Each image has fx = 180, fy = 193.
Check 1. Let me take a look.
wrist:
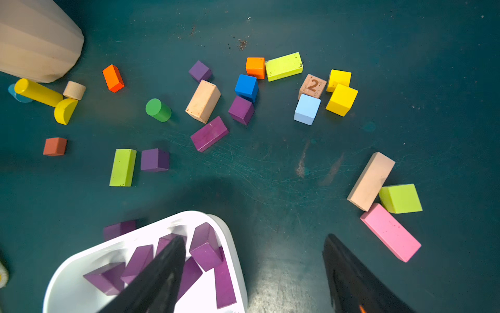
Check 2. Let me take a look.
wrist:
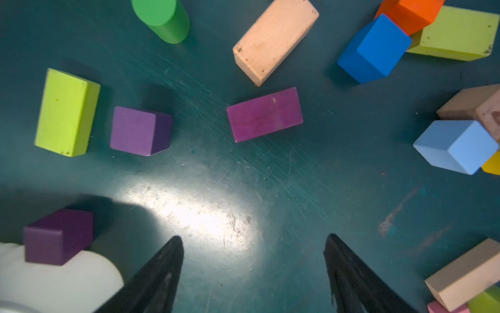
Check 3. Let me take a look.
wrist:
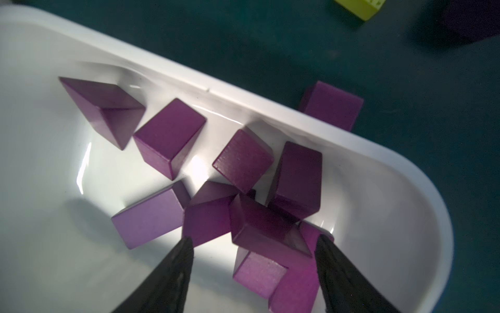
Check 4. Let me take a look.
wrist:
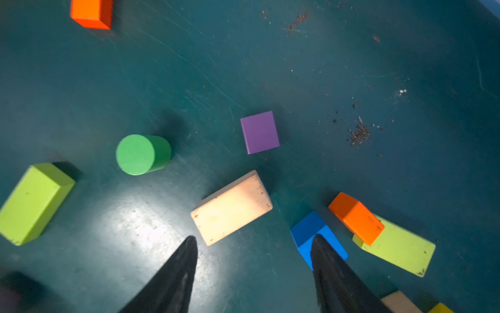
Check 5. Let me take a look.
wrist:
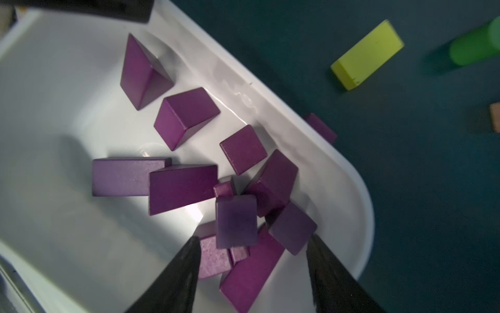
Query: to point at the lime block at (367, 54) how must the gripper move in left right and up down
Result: 110mm right; 89mm up
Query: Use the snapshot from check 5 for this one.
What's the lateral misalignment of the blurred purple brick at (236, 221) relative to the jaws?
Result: 10mm left
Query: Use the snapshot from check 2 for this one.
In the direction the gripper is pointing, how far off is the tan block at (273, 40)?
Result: 79mm
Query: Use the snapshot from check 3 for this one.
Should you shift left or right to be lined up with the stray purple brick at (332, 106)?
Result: right
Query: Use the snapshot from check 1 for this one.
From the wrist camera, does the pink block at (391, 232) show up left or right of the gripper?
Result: right
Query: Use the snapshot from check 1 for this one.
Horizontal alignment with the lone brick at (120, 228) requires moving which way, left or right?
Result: left
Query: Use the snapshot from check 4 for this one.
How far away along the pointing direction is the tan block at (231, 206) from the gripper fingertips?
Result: 40mm
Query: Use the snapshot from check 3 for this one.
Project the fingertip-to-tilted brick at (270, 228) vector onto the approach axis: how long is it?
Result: 12mm
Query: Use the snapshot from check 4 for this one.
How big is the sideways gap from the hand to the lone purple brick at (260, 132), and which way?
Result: 8mm right
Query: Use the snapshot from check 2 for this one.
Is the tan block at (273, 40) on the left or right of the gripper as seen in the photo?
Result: right
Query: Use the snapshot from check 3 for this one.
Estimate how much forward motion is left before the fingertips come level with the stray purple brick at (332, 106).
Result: 42mm
